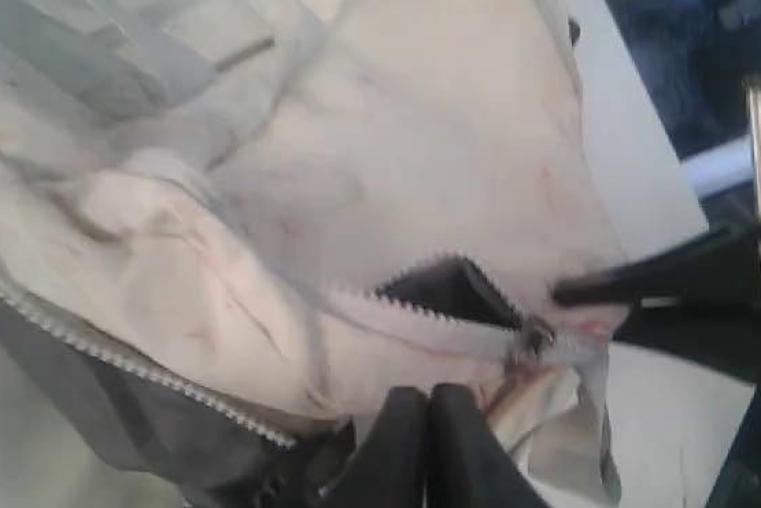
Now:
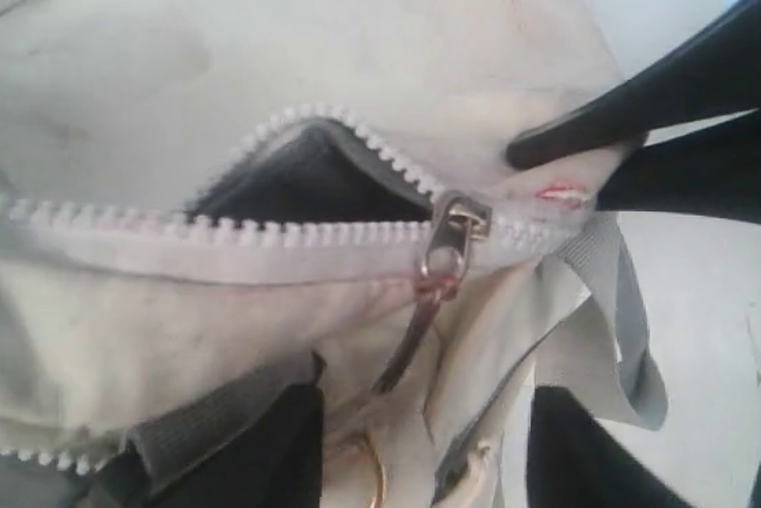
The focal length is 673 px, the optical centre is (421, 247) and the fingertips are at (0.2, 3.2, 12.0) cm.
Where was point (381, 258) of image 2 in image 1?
[493, 348]
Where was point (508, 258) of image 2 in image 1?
[555, 363]
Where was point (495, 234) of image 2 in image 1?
[556, 347]
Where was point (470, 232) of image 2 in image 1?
[544, 343]
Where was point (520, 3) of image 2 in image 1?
[550, 179]
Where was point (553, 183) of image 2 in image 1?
[588, 320]
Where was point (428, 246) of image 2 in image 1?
[519, 346]
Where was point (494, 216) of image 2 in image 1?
[557, 335]
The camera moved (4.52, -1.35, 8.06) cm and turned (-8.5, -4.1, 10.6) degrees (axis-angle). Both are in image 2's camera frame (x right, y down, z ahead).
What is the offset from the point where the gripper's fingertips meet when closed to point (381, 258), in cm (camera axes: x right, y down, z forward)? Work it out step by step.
Same point in image 1: (493, 348)
Lens distortion: small
With the camera's turn undone = (493, 348) rotated by (8.5, 4.1, -10.6) degrees = (549, 229)
Shift in x = 549 - 381 = 168 px
Pixels from centre = 549 - 421 = 128 px
Depth = (focal length × move right - pixels from centre × move ahead) / shift = (673 × 4.52 - 128 × 8.06) / 168 = (3041.96 - 1031.68) / 168 = 2010.28 / 168 = 12.0 cm
Right of the camera = (x - centre x) × depth / focal length = (381 - 421) × 12.0 / 673 = -0.7 cm
Down from the camera = (y - centre y) × depth / focal length = (258 - 247) × 12.0 / 673 = 0.2 cm
From the fingertips = (right, down, depth) - fingertips = (-0.7, 0.2, 12.0) - (0.2, 3.2, 12.0) = (-0.9, -3.0, 0.0) cm
Between the fingers? no
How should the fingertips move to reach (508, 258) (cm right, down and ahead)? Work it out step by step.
Same point in image 1: (555, 363)
Lens distortion: small
With the camera's turn undone = (555, 363) rotated by (8.5, 4.1, -10.6) degrees = (614, 233)
Shift in x = 614 - 508 = 106 px
Pixels from centre = 614 - 421 = 193 px
Depth = (focal length × move right - pixels from centre × move ahead) / shift = (673 × 4.52 - 193 × 8.06) / 106 = (3041.96 - 1555.58) / 106 = 1486.38 / 106 = 14.0 cm
Right of the camera = (x - centre x) × depth / focal length = (508 - 421) × 14.0 / 673 = 1.8 cm
Down from the camera = (y - centre y) × depth / focal length = (258 - 247) × 14.0 / 673 = 0.2 cm
From the fingertips = (right, down, depth) - fingertips = (1.8, 0.2, 14.0) - (0.2, 3.2, 12.0) = (1.6, -3.0, 2.0) cm
Between the fingers? no
